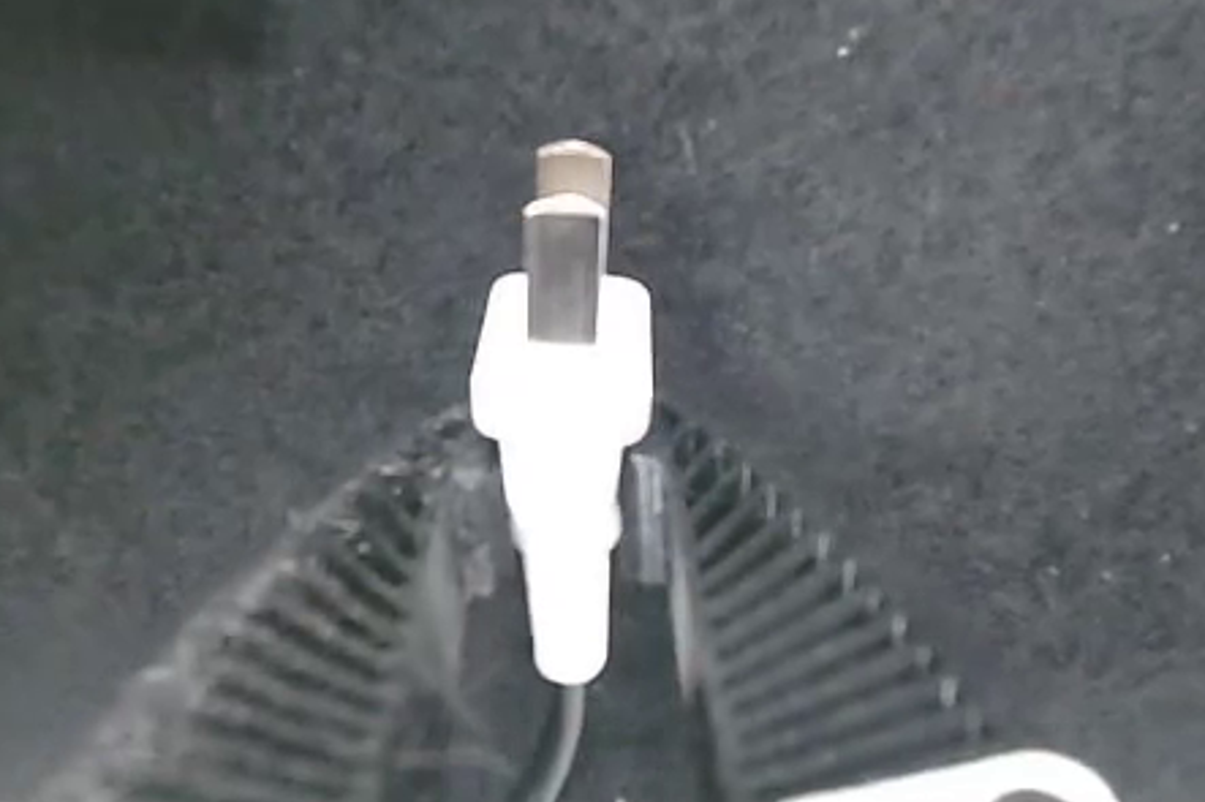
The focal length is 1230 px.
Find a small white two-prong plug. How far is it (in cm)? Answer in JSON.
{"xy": [561, 365], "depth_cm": 11.0}
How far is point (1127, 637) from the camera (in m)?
0.135
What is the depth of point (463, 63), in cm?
11.3
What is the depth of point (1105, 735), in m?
0.138
